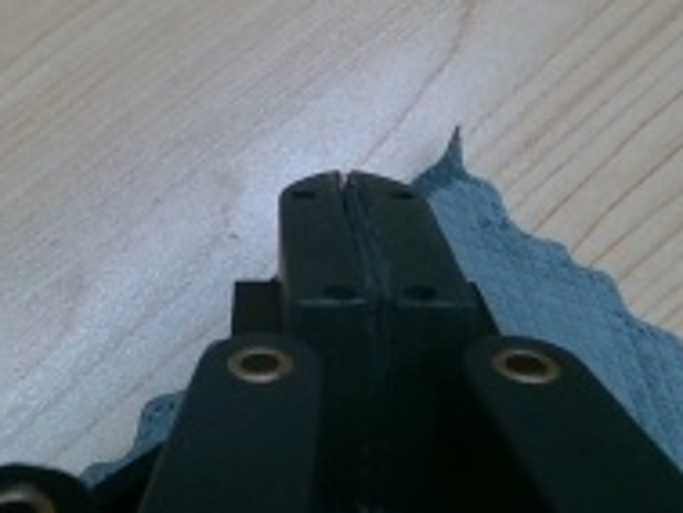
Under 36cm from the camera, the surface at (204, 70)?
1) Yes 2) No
1) Yes

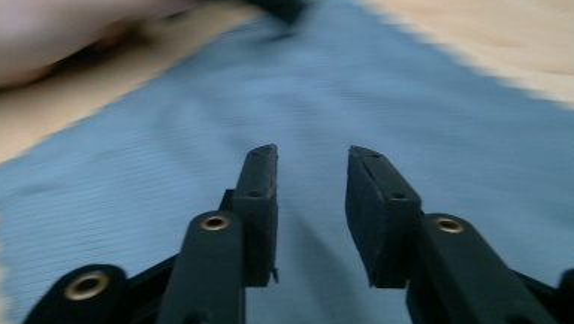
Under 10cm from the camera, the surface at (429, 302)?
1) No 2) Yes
2) Yes

